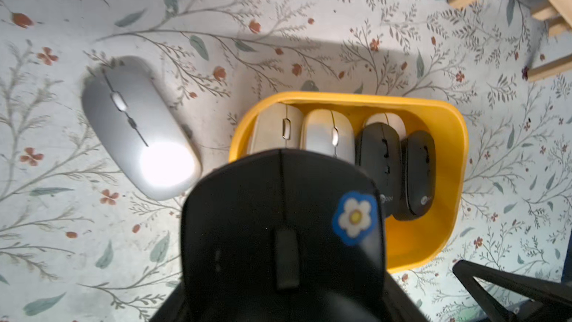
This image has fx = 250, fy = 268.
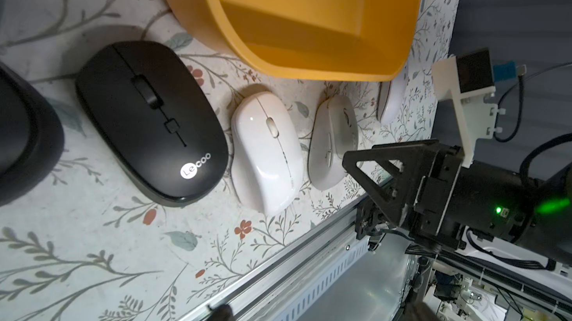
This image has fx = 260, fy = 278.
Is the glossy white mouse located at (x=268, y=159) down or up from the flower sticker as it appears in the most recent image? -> up
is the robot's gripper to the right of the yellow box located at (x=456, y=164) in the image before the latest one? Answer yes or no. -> No.
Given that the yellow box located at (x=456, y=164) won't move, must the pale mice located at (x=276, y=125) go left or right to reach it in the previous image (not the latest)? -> right
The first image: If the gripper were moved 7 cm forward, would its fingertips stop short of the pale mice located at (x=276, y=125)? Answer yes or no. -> Yes.
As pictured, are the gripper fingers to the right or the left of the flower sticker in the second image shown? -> right
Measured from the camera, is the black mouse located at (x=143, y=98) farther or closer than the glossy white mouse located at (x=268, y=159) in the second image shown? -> closer
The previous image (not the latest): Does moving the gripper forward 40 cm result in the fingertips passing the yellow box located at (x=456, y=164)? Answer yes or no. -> Yes.
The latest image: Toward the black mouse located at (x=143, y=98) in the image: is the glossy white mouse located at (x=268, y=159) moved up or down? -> up
